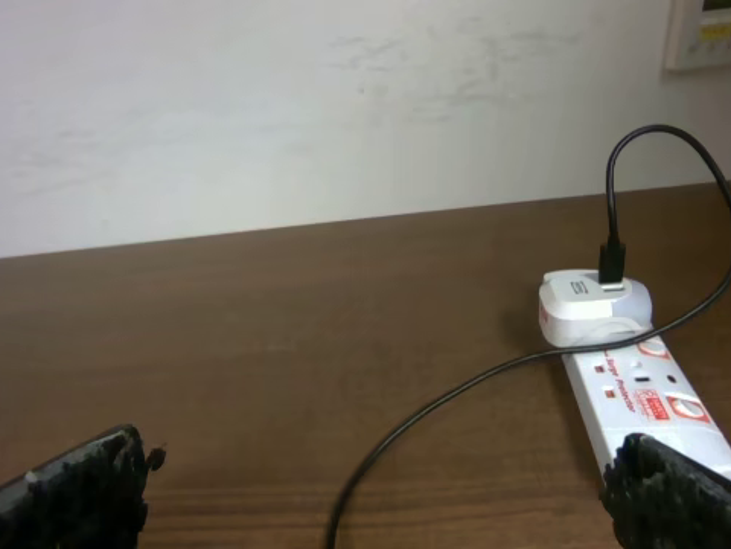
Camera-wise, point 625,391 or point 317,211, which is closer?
point 625,391

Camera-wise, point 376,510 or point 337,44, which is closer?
point 376,510

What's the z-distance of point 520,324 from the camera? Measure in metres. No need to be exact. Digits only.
0.40

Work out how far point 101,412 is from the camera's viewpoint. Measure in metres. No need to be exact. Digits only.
0.37

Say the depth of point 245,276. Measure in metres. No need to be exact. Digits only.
0.54

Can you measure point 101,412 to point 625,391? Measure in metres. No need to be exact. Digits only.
0.36

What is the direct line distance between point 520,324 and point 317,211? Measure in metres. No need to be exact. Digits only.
0.32

